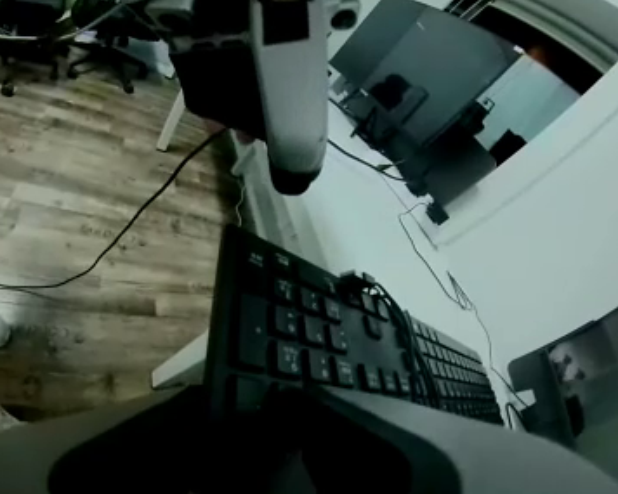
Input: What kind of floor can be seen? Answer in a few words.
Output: Wood-look plank flooring
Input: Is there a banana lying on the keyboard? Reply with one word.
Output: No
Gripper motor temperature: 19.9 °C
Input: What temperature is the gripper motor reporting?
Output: The gripper motor is reporting 19.9 °C.
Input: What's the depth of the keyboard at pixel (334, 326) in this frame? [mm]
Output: About 135mm from the camera.
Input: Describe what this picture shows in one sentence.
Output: A wrist camera looks down on a black keyboard at the edge of a white desk, with cables, dark screens and part of a white robot arm around it and a wood-look floor below.
